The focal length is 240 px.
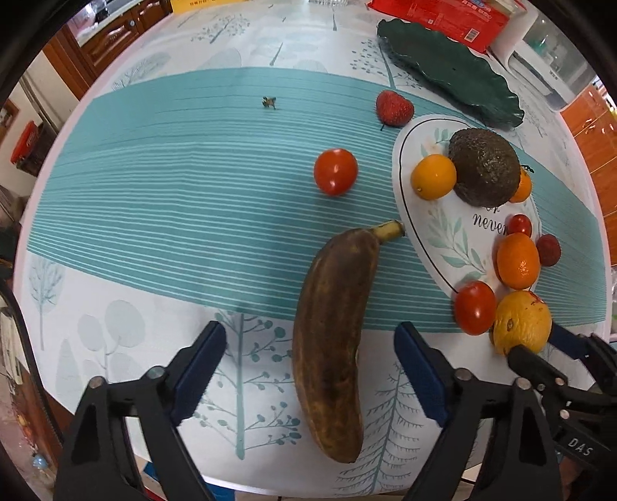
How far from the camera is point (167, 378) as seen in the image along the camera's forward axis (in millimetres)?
65

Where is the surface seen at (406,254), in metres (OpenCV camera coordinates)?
(0.067, -0.005, 0.151)

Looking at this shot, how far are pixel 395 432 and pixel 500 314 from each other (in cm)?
11.5

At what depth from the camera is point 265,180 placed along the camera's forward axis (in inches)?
6.07

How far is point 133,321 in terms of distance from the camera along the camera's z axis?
12.9 cm

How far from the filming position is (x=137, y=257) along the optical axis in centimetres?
13.8

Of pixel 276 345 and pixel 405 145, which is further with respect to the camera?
pixel 405 145

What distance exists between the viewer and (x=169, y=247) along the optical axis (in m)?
0.141

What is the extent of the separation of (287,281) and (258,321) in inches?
1.19

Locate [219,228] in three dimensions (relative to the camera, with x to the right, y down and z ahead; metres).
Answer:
(-0.056, -0.021, 0.146)

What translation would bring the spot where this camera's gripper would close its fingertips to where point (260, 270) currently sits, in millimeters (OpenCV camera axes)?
(-28, -29, 12)

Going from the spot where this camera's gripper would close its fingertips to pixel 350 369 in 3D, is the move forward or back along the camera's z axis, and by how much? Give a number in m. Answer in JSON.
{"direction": "back", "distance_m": 0.025}

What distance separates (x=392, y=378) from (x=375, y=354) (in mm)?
22

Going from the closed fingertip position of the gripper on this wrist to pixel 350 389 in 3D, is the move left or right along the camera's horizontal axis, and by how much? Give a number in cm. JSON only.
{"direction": "right", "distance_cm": 2.2}

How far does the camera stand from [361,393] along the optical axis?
0.131m

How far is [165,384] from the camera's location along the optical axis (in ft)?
0.203

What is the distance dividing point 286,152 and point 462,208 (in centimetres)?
14.8

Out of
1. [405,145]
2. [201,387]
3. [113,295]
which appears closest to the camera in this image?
[201,387]

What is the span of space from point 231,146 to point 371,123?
11.6 centimetres

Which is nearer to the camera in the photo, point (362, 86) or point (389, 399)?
point (389, 399)

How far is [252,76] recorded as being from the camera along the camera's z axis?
176mm

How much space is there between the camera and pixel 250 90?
172 millimetres

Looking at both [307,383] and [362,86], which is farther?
[362,86]

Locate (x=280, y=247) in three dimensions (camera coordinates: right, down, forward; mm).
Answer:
(-17, -8, 146)

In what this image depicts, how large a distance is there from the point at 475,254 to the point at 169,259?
227 mm

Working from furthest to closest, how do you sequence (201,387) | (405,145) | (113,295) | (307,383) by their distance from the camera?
(405,145)
(113,295)
(307,383)
(201,387)

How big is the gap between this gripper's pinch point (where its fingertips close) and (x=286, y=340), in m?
0.018
